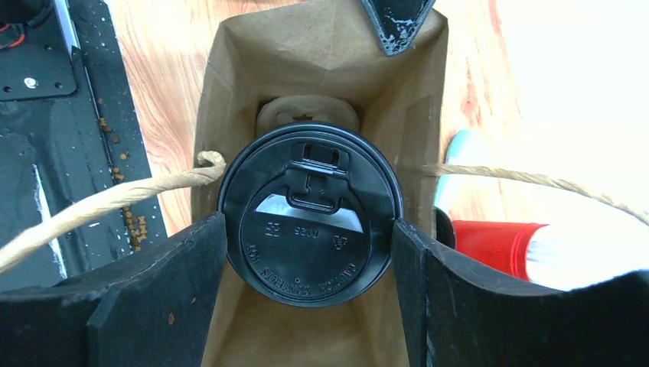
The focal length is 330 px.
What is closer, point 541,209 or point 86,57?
point 86,57

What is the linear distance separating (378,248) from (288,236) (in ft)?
0.13

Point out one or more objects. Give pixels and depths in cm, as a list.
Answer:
- coffee cup (308, 213): 14.3 cm

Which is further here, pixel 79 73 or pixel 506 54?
pixel 506 54

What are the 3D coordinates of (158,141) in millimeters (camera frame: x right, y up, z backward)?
(-189, 46, -380)

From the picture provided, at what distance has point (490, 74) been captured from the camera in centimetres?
65.2

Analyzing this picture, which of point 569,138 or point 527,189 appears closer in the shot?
point 569,138

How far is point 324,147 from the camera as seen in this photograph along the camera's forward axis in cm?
14.1

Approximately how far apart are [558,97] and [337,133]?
2.220 ft

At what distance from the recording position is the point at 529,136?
689 millimetres

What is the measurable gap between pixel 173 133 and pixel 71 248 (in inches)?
6.31

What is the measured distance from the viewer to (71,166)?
341mm

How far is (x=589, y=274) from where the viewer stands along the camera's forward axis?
1.327 ft

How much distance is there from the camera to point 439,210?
0.40 m

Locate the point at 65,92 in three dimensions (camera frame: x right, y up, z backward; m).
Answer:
(-0.266, 0.092, -0.337)

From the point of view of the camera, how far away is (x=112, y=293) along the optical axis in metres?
0.07

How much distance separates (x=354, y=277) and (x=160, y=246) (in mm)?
82

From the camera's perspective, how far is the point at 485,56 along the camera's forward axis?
65.0 centimetres
